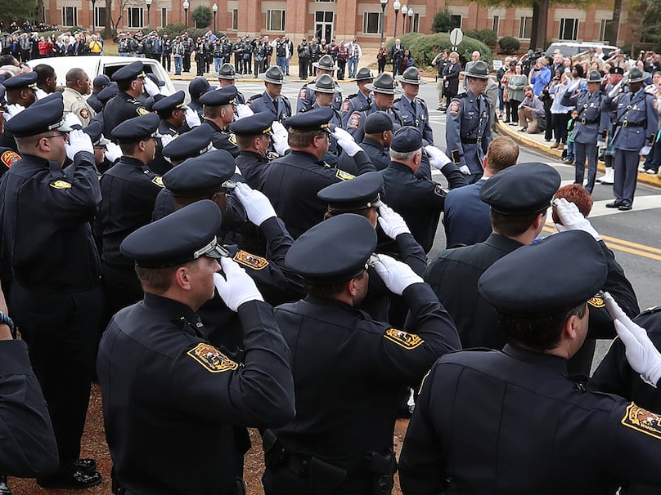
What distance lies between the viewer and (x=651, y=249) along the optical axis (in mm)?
10730

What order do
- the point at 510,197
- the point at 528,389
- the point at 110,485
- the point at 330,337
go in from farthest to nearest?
the point at 110,485
the point at 510,197
the point at 330,337
the point at 528,389

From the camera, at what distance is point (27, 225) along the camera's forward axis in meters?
4.95

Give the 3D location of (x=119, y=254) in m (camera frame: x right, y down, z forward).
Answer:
(-1.44, 0.05, 5.66)

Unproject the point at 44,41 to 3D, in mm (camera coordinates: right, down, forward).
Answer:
(-13665, -9868, 40161)

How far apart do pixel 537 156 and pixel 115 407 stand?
1762 cm

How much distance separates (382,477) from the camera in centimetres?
322

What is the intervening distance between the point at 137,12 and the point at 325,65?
6355cm

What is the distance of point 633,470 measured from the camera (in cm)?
228

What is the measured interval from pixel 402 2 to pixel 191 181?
61.0 meters

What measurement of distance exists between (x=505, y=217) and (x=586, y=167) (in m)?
11.5

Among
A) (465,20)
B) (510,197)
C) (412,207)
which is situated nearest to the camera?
(510,197)

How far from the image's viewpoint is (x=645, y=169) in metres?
16.8

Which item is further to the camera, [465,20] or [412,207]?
[465,20]

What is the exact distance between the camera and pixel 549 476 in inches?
93.2

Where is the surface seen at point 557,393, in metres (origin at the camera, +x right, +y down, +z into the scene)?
(0.67, 0.43, 2.39)

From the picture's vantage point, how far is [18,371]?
2.61m

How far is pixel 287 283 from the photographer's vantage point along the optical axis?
15.2 ft

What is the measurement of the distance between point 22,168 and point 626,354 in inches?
148

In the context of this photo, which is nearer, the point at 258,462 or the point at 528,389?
the point at 528,389

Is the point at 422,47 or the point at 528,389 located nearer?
the point at 528,389

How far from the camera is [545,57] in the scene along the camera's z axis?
2894cm

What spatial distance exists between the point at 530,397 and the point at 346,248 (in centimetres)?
103
